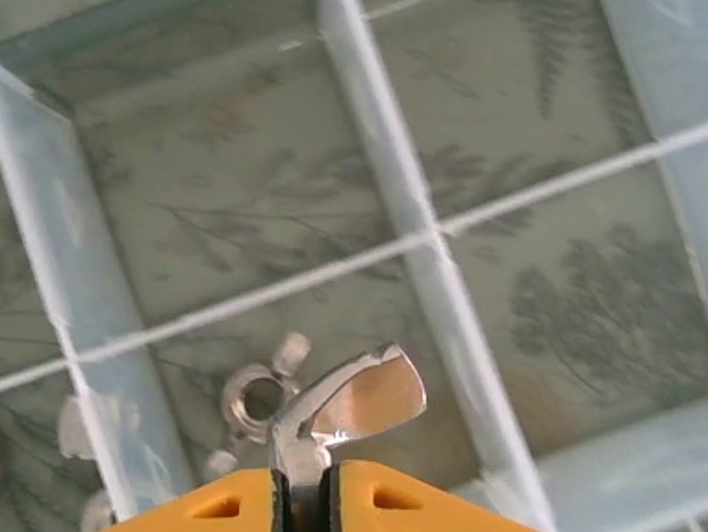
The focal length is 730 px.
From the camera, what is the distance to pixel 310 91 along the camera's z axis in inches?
7.67

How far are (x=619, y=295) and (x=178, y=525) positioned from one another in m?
0.153

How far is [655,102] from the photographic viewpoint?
0.193 m

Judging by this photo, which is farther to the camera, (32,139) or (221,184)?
(221,184)

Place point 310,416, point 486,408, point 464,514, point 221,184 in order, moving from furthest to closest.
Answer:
point 221,184 → point 486,408 → point 310,416 → point 464,514

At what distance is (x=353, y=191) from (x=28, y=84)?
85 mm

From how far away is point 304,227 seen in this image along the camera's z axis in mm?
194

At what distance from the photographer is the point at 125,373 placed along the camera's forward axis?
0.529ft

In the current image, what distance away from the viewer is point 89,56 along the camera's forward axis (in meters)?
0.191

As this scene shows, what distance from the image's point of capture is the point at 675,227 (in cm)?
19.9

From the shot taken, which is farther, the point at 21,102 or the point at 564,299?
the point at 564,299

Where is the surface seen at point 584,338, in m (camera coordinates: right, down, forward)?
(0.060, 0.019, 0.197)

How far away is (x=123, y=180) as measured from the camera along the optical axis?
0.191 m

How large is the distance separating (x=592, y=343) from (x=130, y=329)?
119 mm

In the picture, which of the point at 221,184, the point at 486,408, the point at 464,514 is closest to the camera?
the point at 464,514

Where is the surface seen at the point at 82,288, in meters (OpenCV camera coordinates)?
(-0.058, 0.005, 0.151)

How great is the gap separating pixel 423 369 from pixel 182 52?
0.107 m

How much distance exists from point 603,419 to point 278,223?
99 millimetres

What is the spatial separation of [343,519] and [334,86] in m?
0.140

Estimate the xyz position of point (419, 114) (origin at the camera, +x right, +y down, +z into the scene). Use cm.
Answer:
(1.7, -4.1, 19.6)

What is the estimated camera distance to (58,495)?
7.45 inches

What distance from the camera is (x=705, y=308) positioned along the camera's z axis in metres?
0.199

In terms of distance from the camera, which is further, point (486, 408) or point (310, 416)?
point (486, 408)
